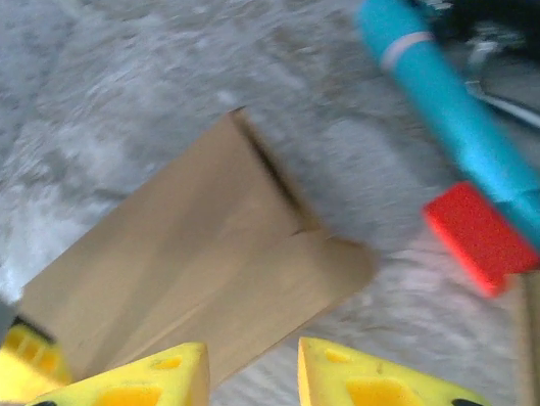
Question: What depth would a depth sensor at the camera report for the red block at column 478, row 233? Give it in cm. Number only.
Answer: 23

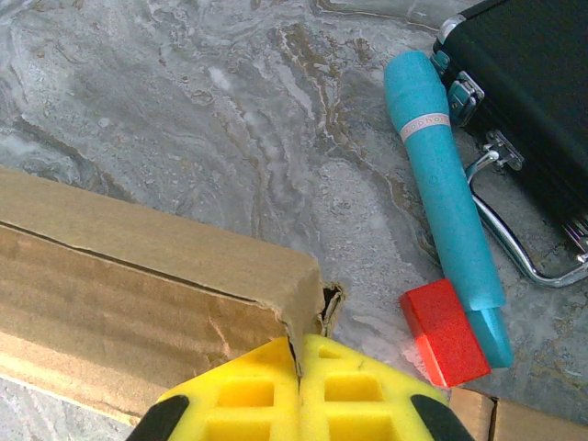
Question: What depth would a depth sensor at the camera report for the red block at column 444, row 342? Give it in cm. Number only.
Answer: 22

